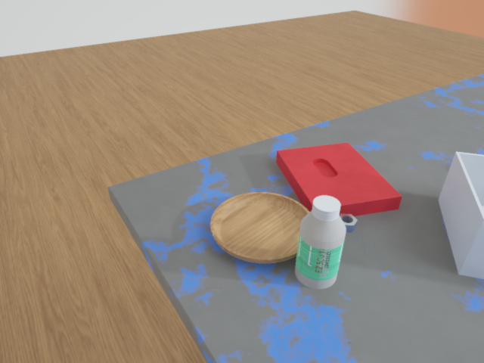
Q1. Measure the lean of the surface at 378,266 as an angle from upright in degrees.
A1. 90°

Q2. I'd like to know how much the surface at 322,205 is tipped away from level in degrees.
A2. 1°

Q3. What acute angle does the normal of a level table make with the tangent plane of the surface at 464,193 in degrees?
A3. 0°

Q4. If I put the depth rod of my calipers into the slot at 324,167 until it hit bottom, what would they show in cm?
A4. 0.8 centimeters

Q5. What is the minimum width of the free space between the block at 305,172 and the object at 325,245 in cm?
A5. 7.3 centimeters

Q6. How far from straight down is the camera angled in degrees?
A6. 56°

